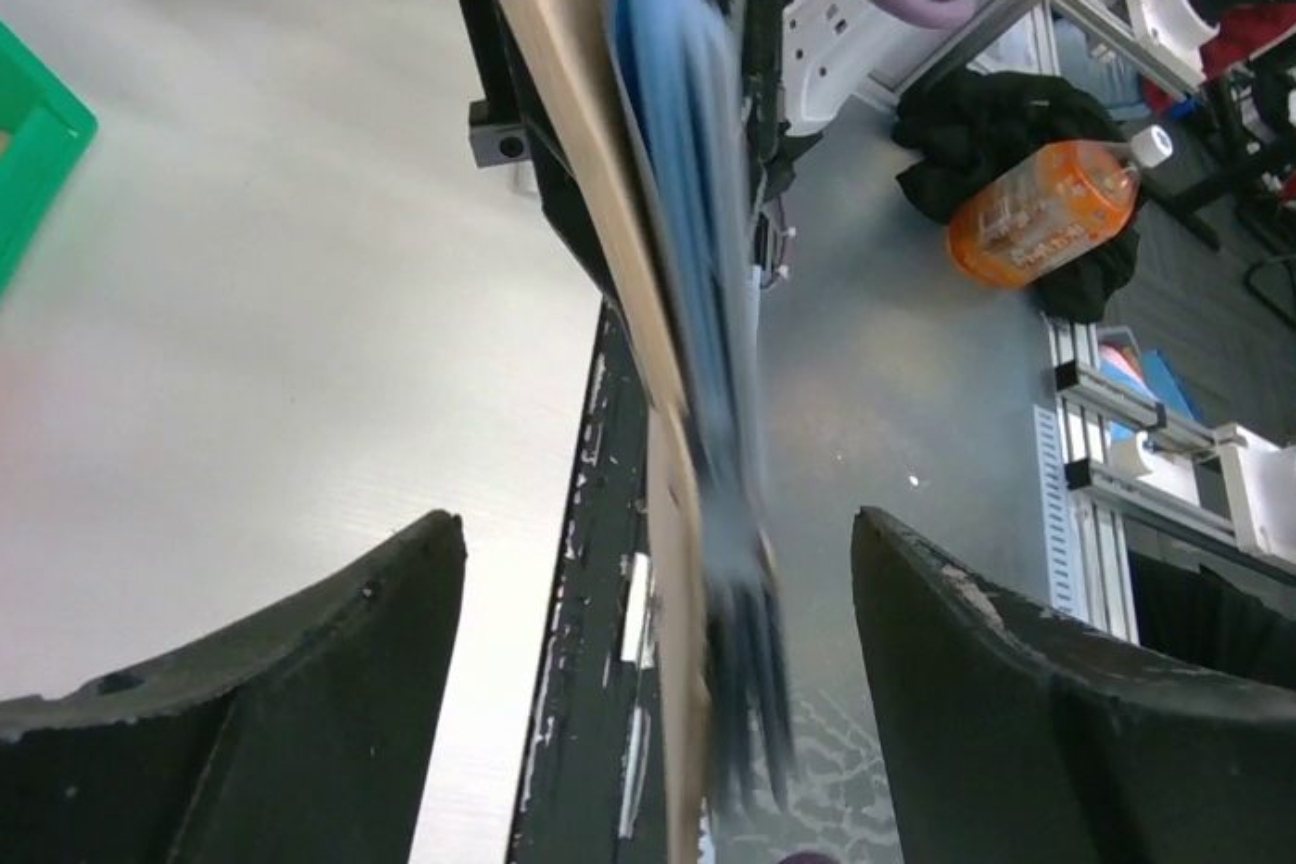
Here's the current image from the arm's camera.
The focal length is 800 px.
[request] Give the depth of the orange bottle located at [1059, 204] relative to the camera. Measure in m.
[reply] 0.721
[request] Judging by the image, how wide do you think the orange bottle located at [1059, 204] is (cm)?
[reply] 10.2
